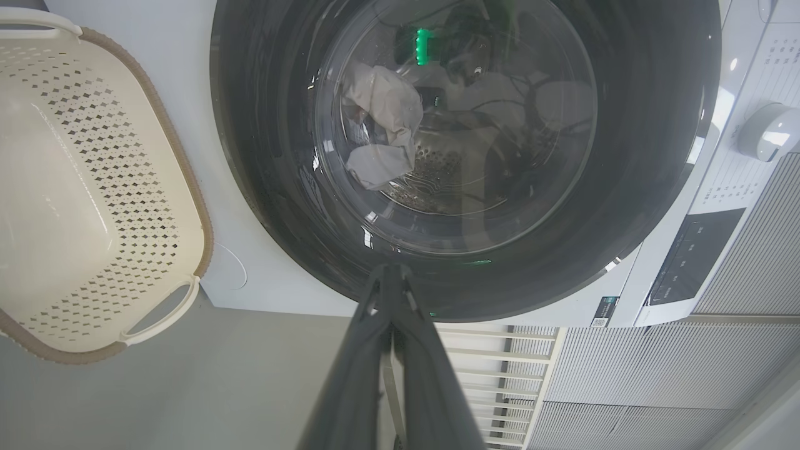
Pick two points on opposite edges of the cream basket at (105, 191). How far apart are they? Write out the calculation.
True size ≈ 30.0 cm
Edges: (105, 37), (105, 357)
Apparent size = 357 - 37 = 320 px
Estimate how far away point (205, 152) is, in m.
0.366
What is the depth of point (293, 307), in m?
0.497
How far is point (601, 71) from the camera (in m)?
0.256
